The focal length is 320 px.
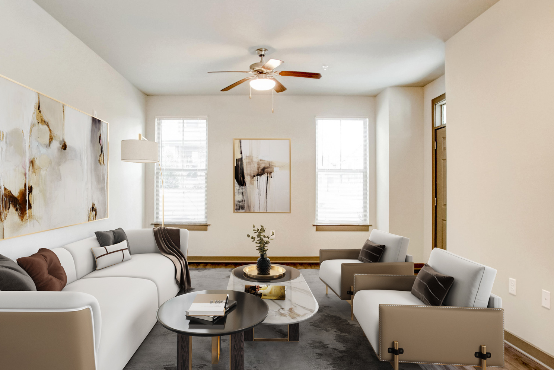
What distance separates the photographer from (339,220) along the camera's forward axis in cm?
571

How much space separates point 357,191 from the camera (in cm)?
577

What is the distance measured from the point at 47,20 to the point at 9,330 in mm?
2744

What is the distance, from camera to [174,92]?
5361 millimetres

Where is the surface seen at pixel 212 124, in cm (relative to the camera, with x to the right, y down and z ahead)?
(-112, -103, 552)

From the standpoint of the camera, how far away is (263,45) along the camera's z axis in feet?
12.2

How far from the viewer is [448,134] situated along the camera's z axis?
3706 mm

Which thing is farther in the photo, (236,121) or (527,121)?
(236,121)

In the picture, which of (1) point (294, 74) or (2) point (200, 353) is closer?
(2) point (200, 353)

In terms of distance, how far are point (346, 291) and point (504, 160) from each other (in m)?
1.77

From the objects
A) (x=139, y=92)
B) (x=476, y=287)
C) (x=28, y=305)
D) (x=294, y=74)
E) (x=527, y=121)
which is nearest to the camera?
(x=28, y=305)

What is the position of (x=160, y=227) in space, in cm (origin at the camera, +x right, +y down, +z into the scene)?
(-149, 55, 397)

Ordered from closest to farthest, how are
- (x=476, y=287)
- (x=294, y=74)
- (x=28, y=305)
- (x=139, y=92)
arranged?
(x=28, y=305)
(x=476, y=287)
(x=294, y=74)
(x=139, y=92)

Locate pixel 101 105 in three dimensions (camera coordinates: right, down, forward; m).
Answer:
(-2.17, -0.97, 3.87)

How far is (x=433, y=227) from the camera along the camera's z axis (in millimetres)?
5072

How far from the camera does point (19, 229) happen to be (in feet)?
7.91

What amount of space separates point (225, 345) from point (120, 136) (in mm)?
3258

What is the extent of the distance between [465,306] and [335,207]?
11.8 ft

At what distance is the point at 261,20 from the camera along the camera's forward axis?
3.14 m

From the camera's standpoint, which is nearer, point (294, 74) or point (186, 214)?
point (294, 74)

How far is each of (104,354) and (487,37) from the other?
3881 mm

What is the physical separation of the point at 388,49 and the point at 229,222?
11.2 ft

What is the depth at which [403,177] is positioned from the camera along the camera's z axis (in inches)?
209
